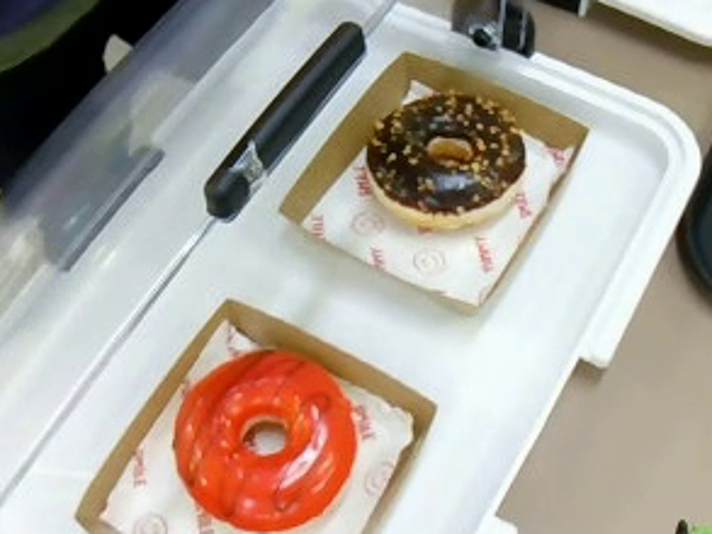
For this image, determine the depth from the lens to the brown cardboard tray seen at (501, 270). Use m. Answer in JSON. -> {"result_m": 0.499}
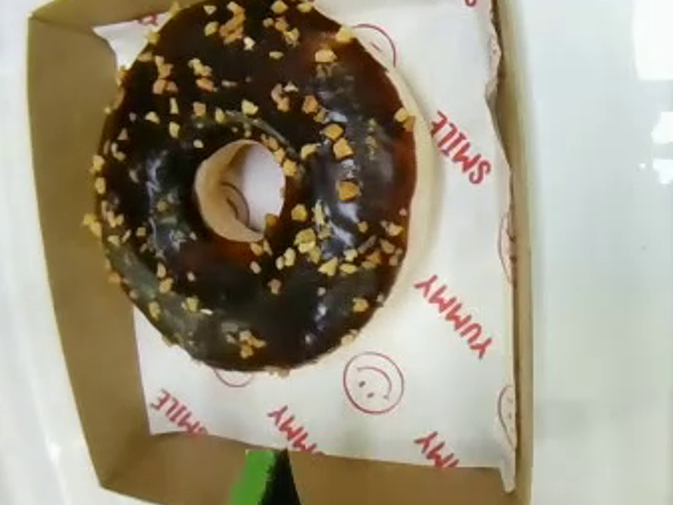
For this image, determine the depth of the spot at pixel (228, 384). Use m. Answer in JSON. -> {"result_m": 0.218}
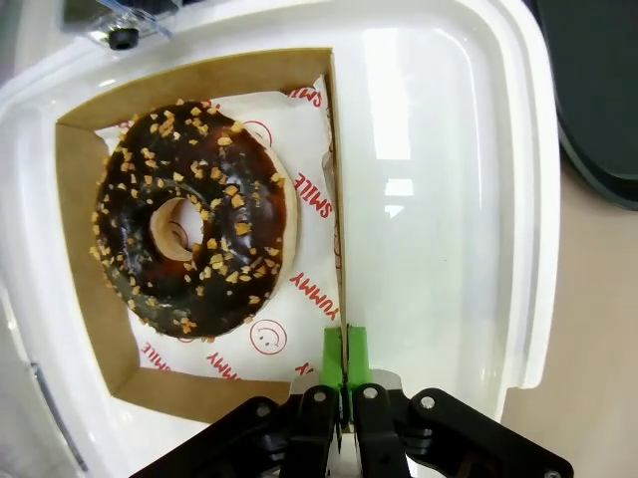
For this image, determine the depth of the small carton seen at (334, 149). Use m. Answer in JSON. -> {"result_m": 0.126}
